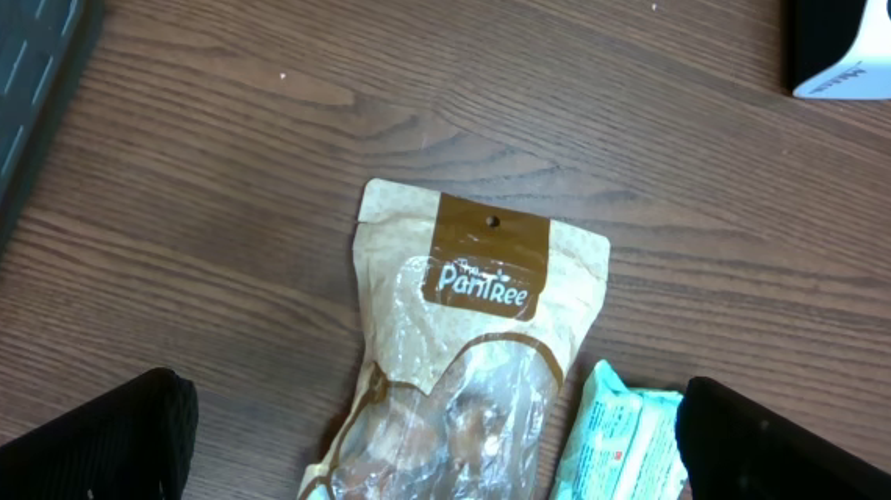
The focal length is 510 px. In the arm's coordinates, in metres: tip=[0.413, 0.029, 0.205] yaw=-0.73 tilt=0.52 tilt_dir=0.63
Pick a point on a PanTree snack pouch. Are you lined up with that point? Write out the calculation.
PanTree snack pouch: at (483, 275)
Spot straight below the gripper: (389, 298)
Gap right in the image ~ 0.053 m
Gap up in the image ~ 0.013 m
Image right, in the arm's axes = (cos(yaw), sin(yaw)) = (cos(-0.73), sin(-0.73)) = (0.745, -0.667)
Image up, in the arm's axes = (-sin(yaw), cos(yaw)) = (0.667, 0.745)
Move = gap right * image right + gap up * image up = 0.053 * (0.745, -0.667) + 0.013 * (0.667, 0.745) = (0.048, -0.026) m
Target = tip + move = (0.413, 0.029) + (0.048, -0.026) = (0.461, 0.003) m
Length of the move = sqrt(0.048**2 + (-0.026)**2) = 0.055 m
Lined up (within 0.02 m)? 0.055 >= 0.02, so no
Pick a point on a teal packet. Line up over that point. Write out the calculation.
Teal packet: at (622, 466)
Spot straight below the gripper: (389, 298)
Gap right in the image ~ 0.135 m
Gap up in the image ~ -0.097 m
Image right, in the arm's axes = (cos(yaw), sin(yaw)) = (cos(-0.73), sin(-0.73)) = (0.745, -0.667)
Image up, in the arm's axes = (-sin(yaw), cos(yaw)) = (0.667, 0.745)
Move = gap right * image right + gap up * image up = 0.135 * (0.745, -0.667) + (-0.097) * (0.667, 0.745) = (0.036, -0.162) m
Target = tip + move = (0.413, 0.029) + (0.036, -0.162) = (0.449, -0.133) m
Length of the move = sqrt(0.036**2 + (-0.162)**2) = 0.166 m
Lined up before moving (within 0.02 m)? 0.166 >= 0.02, so no
